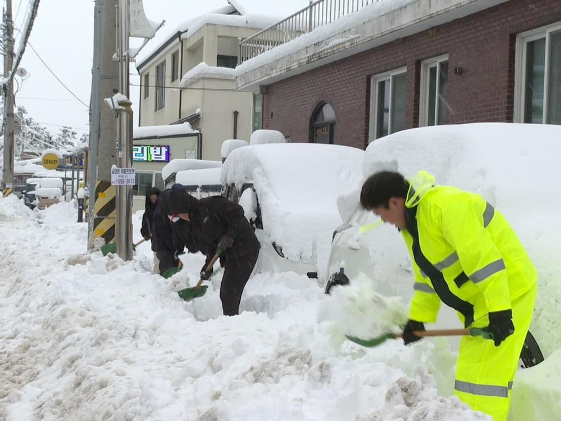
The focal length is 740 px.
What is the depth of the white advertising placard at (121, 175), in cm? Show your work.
Edge pixels: (110, 175), (135, 175)
True size ~ 33.3 cm
Size in pixels = 135 - 110 = 25 px
Depth = focal length * true size / size in pixels = 740 * 33.3 / 25 = 985.7 cm
